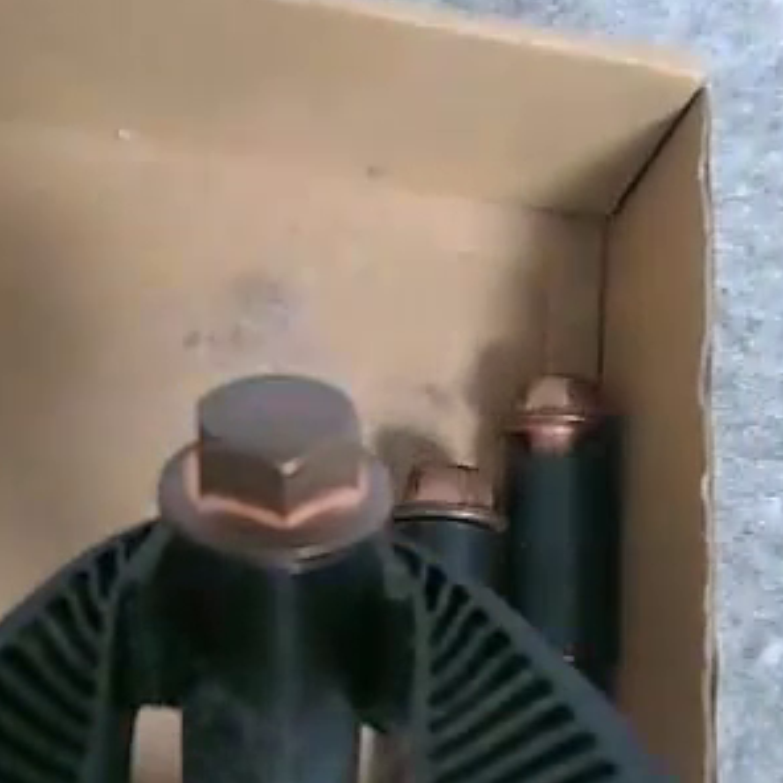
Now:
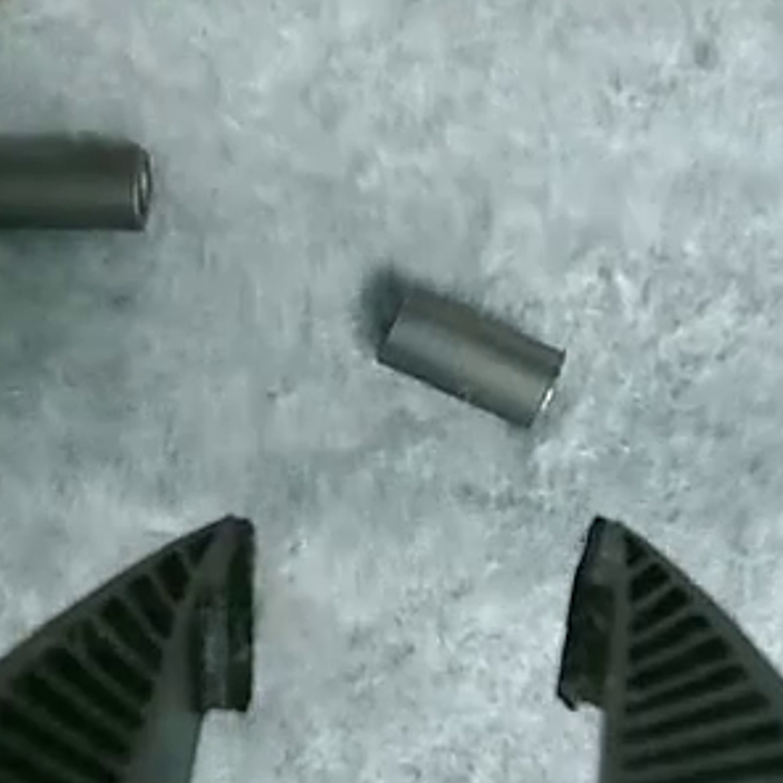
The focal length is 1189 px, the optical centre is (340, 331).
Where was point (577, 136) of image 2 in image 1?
out of view
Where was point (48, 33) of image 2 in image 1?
out of view
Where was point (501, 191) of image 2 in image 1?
out of view
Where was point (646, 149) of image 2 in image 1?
out of view
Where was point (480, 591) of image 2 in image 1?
out of view
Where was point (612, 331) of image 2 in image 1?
out of view
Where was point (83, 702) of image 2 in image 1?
on the gripper
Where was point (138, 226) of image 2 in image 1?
out of view
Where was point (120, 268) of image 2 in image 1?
out of view
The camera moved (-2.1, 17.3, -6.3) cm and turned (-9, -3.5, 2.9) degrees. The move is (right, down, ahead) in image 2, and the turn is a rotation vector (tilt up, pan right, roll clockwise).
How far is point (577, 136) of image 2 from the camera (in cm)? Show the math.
Match in image 1: out of view, so can't triangulate
Depth by eye ~ 25.6 cm
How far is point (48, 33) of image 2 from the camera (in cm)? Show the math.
Match in image 1: out of view, so can't triangulate
Depth by eye ~ 25.6 cm
